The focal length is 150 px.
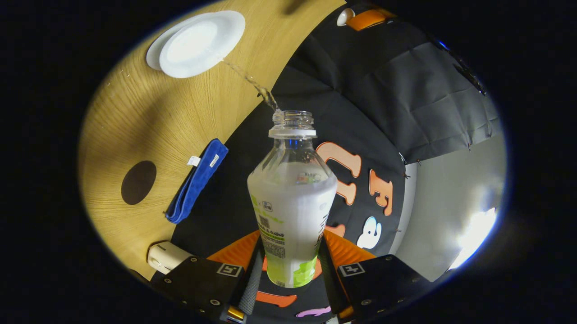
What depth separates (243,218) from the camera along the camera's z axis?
0.45 metres

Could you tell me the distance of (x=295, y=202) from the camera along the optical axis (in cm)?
7.1

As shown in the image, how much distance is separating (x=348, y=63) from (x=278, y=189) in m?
0.94

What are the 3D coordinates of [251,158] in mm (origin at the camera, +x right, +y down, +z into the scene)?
(-151, -34, 549)

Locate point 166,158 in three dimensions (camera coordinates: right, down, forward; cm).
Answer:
(-24.4, -1.6, 20.8)

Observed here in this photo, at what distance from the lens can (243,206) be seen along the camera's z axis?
47.0 centimetres

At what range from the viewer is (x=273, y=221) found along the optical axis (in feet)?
0.26

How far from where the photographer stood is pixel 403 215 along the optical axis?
864 mm

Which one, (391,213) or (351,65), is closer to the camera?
(351,65)

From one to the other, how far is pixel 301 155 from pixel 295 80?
2.421 ft

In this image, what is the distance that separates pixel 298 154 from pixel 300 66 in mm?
842

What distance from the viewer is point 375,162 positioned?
817 millimetres

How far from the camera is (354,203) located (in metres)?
0.65

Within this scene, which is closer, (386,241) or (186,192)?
(186,192)

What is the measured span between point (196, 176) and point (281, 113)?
16.52 inches

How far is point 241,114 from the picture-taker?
0.50 m

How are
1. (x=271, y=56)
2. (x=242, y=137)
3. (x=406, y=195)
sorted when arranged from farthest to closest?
(x=406, y=195) → (x=242, y=137) → (x=271, y=56)

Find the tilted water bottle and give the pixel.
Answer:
(292, 211)
